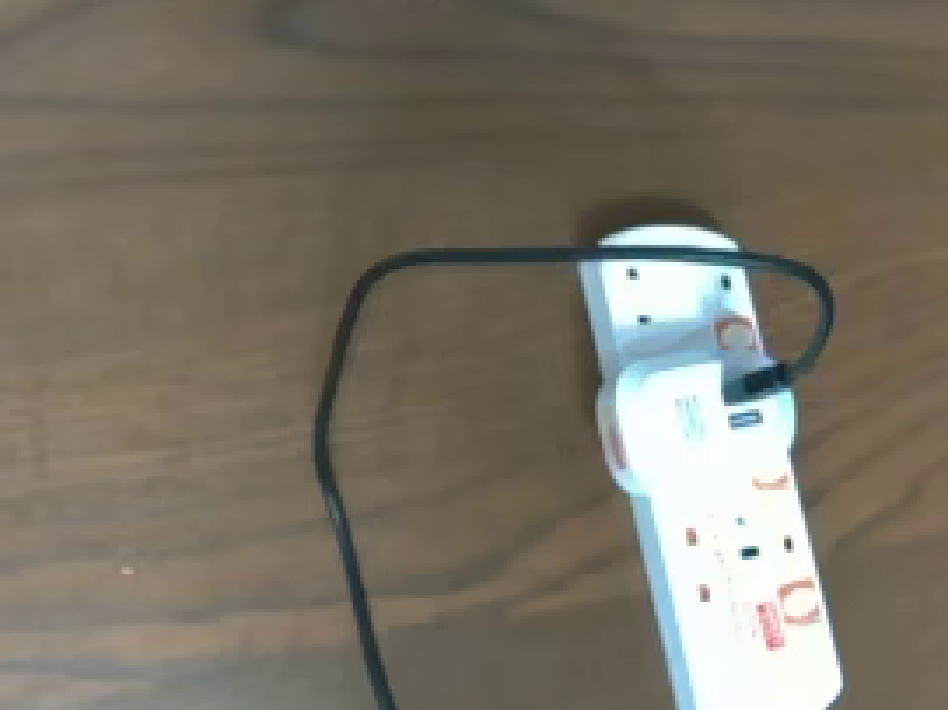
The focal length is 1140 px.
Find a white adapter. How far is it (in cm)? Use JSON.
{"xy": [697, 452], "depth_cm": 41.7}
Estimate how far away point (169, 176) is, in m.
0.46
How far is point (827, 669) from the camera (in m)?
0.45
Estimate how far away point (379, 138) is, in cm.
48.1
